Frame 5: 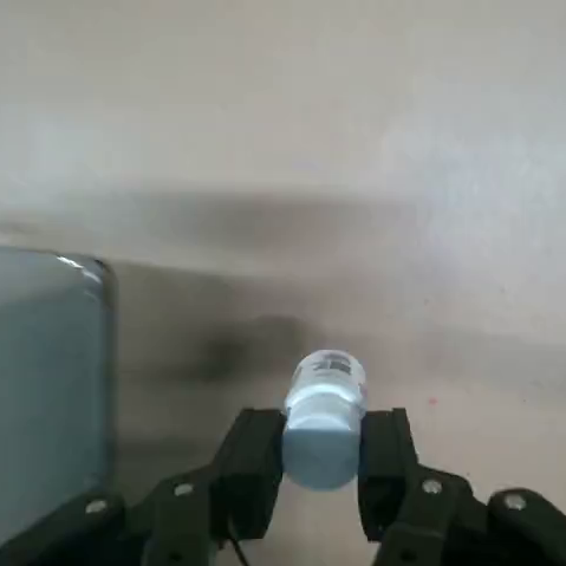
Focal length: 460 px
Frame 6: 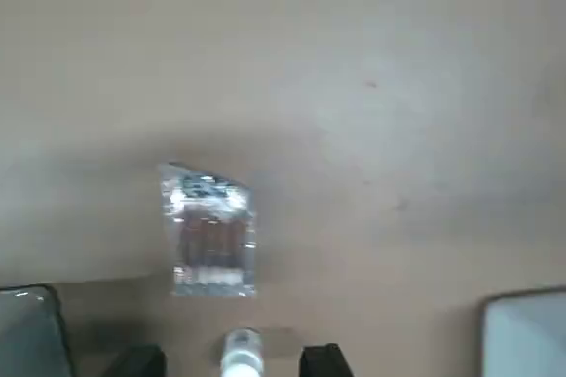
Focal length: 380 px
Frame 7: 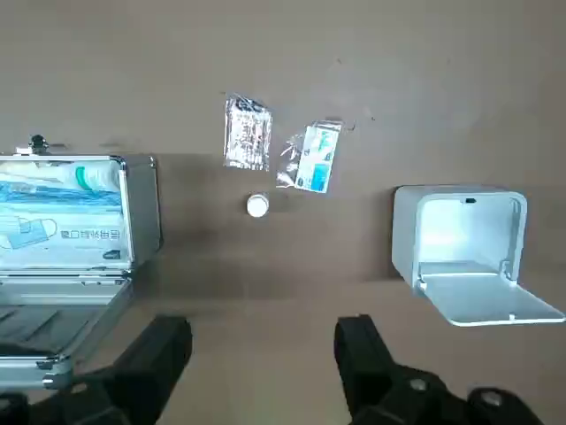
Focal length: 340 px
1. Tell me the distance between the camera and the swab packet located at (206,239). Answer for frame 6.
32.9 cm
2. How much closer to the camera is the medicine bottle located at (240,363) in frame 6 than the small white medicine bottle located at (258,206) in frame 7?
20.9 cm
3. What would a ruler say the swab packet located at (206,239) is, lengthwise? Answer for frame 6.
11.0 cm
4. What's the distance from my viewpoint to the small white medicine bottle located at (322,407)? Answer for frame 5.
13.3 cm
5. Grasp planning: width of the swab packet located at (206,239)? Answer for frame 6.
7.5 cm
